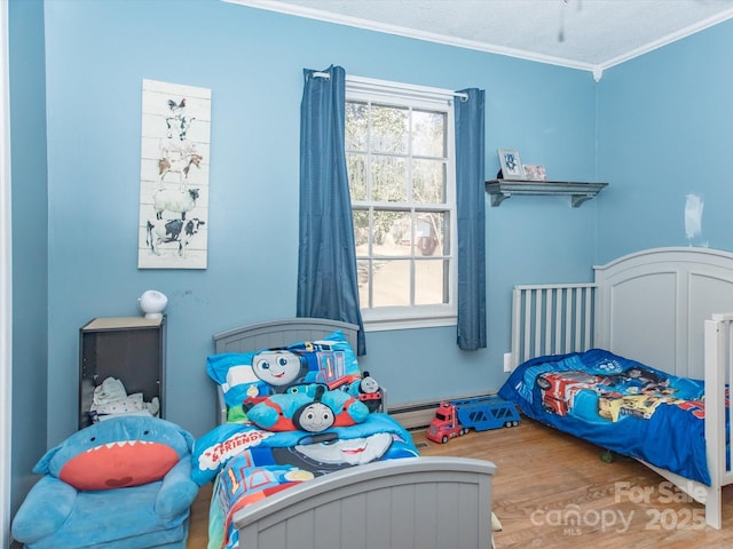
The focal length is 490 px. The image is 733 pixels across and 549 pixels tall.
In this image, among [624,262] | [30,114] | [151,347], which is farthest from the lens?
[624,262]

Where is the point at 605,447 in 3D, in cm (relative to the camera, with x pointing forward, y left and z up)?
(260, -128, -93)

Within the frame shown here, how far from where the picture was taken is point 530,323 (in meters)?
3.50

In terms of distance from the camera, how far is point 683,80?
3.12 meters

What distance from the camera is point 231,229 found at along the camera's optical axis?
2.67 meters

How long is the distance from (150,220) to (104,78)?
2.37 feet

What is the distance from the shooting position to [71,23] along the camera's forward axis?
2.33m

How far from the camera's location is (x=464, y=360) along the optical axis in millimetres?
3303

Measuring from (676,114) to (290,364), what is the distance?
2.93 m

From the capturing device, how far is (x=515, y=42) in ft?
10.7

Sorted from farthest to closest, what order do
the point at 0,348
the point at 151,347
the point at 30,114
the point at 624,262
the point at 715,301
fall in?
1. the point at 624,262
2. the point at 715,301
3. the point at 151,347
4. the point at 30,114
5. the point at 0,348

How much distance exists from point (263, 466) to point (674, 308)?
2.78 meters

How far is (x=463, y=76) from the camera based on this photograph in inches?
128

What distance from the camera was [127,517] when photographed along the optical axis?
5.50 ft

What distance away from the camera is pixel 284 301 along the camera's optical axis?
9.19ft

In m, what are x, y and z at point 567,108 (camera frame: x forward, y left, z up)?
(3.62, -1.50, 1.24)

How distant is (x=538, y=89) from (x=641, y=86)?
27.0 inches

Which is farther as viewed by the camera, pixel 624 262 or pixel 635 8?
pixel 624 262

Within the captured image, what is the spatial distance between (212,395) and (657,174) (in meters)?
3.19

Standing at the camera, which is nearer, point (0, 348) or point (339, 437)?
point (0, 348)

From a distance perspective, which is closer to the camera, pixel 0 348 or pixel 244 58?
pixel 0 348

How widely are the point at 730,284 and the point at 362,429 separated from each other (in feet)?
7.66

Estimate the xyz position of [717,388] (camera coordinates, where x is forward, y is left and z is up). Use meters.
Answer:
(2.07, -1.50, -0.49)
